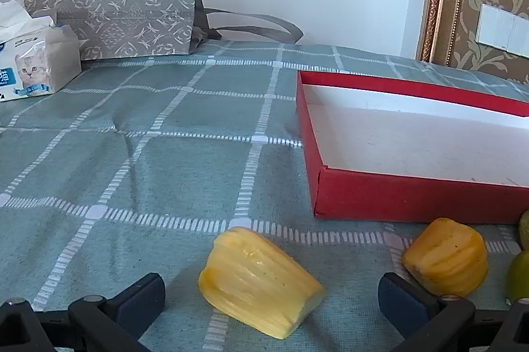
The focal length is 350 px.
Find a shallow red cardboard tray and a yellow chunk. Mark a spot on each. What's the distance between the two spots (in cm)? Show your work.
Shallow red cardboard tray: at (382, 129), depth ≈ 30.8 cm
Yellow chunk: at (248, 277), depth ≈ 13.7 cm
Offset in the image plane ≈ 14.3 cm
Depth offset = 30.8 - 13.7 = 17.1 cm
Straight-line distance = sqrt(offset in the image plane^2 + depth offset^2) = sqrt(14.3^2 + 17.1^2) = 22.3 cm
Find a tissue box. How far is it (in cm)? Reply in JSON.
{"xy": [39, 63], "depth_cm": 33.3}
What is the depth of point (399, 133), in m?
0.30
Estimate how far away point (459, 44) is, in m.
0.62
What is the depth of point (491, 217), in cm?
20.0
